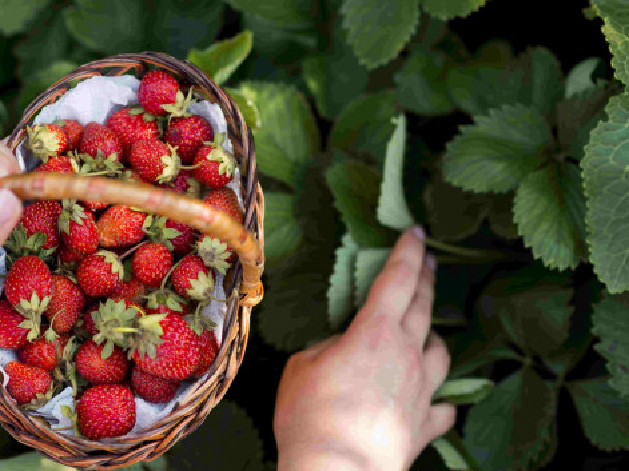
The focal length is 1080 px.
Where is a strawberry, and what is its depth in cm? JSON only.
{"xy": [30, 290], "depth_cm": 60.3}
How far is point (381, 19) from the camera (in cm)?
71.9
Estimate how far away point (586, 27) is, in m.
0.825
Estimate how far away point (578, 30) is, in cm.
82.8
